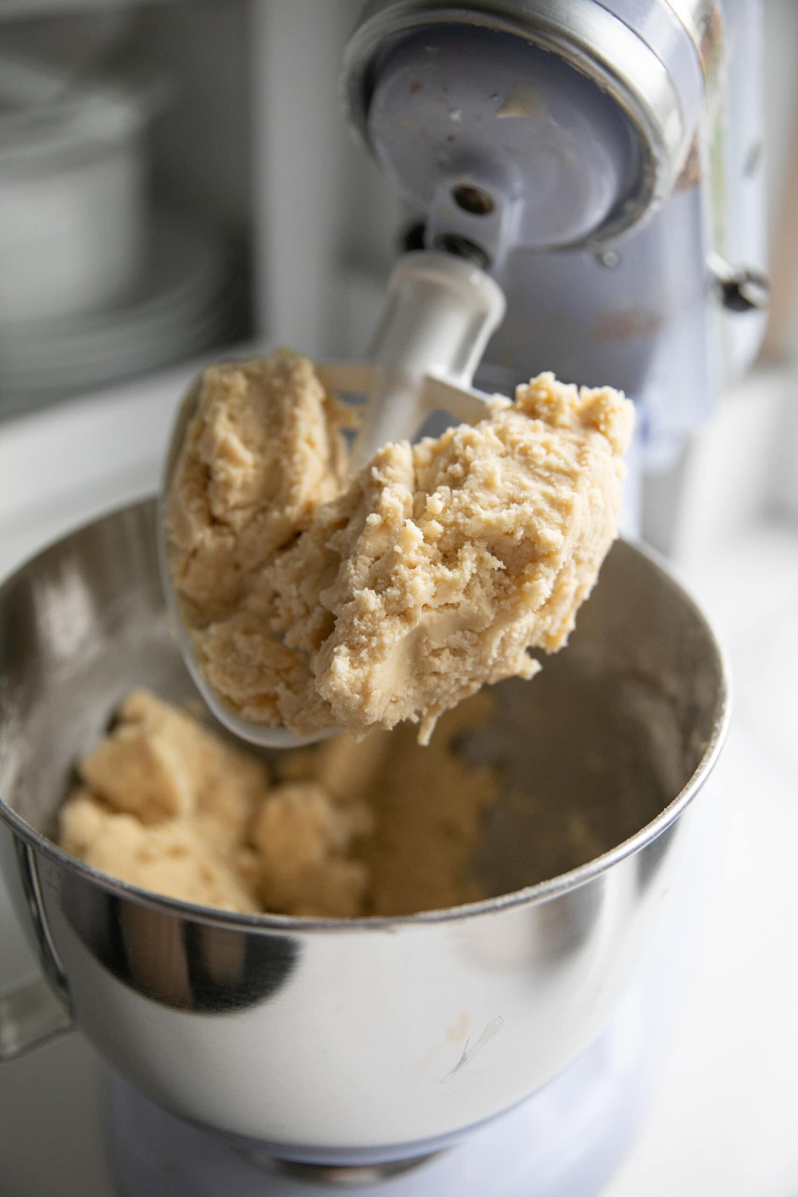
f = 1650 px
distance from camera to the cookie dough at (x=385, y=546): 48.2 cm
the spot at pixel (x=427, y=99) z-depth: 51.1 cm
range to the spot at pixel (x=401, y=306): 55.1 cm
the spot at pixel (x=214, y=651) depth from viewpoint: 53.3 cm
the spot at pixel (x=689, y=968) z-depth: 62.8 cm
